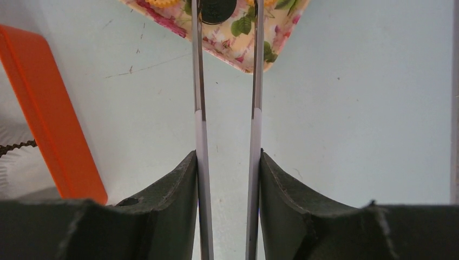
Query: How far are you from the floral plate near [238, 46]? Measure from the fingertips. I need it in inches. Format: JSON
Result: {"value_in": 5.6}
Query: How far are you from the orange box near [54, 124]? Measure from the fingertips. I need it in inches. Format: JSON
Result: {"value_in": 6.9}
